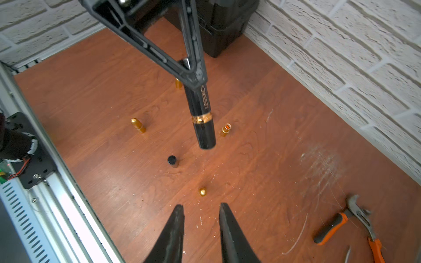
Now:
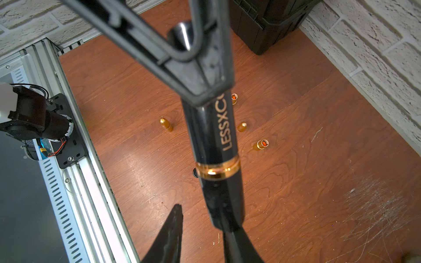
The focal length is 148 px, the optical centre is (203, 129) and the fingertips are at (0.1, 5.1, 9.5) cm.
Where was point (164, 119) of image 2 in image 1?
[135, 119]
